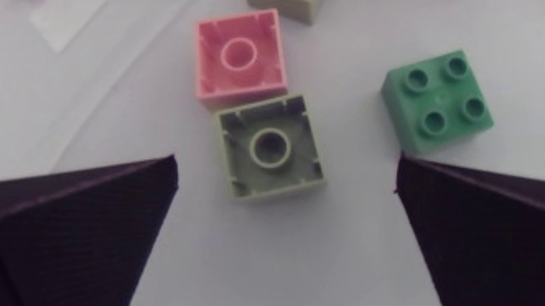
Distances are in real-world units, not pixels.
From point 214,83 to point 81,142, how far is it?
0.238 feet

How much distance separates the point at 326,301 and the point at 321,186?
0.044 metres

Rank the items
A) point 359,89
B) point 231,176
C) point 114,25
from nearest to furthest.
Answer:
point 231,176 < point 359,89 < point 114,25

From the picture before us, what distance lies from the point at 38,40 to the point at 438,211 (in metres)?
0.201

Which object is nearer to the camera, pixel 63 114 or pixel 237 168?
pixel 237 168

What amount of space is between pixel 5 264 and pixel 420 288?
0.421ft

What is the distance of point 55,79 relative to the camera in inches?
6.39

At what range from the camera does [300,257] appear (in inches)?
5.29

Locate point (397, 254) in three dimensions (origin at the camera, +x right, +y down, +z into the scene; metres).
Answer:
(0.045, 0.039, 0.130)

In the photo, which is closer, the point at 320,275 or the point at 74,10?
the point at 320,275

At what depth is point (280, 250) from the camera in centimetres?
13.6

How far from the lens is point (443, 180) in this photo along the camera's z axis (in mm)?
83

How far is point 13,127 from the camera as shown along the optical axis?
0.528 ft

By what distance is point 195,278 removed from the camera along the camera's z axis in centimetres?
13.7

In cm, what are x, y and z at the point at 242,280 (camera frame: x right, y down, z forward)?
(-1.1, 4.9, 13.5)

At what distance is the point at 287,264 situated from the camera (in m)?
0.135

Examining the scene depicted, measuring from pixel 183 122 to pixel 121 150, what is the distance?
0.101 ft

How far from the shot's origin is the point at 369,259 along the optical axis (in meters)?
0.131

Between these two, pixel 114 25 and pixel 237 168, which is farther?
pixel 114 25

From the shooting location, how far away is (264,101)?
0.120m

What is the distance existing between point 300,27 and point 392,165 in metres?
0.069

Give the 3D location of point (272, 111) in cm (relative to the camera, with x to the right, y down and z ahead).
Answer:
(0.0, -1.4, 12.3)

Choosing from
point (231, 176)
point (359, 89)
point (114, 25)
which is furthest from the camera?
point (114, 25)
